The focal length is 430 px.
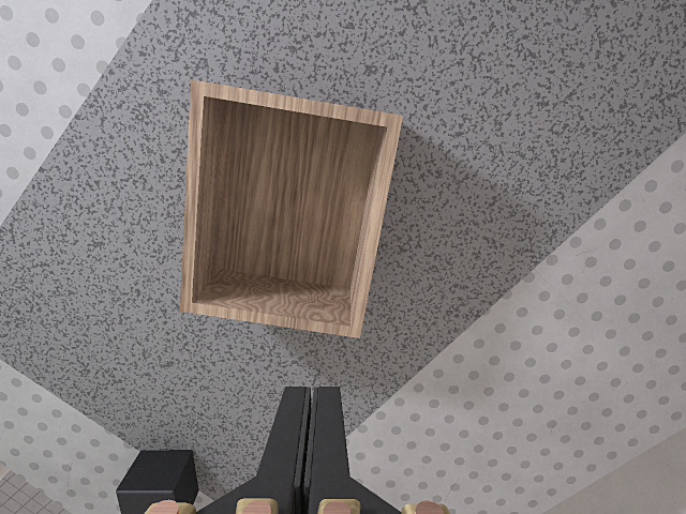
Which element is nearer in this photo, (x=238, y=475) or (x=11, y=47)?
(x=11, y=47)

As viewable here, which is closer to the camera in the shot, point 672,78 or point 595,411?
point 672,78

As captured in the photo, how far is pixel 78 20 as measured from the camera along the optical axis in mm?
254

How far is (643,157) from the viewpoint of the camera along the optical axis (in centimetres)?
27.4

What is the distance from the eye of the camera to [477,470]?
35.2 centimetres

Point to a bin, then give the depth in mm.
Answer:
(283, 208), 284 mm

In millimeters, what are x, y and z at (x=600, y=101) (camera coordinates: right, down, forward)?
(158, -96, 264)

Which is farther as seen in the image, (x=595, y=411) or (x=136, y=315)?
(x=595, y=411)

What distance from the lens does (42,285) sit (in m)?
0.31

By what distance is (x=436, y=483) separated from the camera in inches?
14.04

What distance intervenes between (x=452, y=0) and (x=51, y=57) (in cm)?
24.1

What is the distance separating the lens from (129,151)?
0.28 metres

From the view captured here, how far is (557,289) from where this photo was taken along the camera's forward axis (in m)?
0.30

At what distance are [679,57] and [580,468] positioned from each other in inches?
12.04

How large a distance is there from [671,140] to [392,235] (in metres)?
0.18

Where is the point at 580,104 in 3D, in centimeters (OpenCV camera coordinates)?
(14.6, -9.4, 26.5)

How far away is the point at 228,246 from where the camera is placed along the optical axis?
0.959 feet

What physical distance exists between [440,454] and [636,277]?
0.20 meters

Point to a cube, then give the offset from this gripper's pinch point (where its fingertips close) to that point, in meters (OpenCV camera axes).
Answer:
(158, 480), offset (-0.129, 0.122, 0.207)
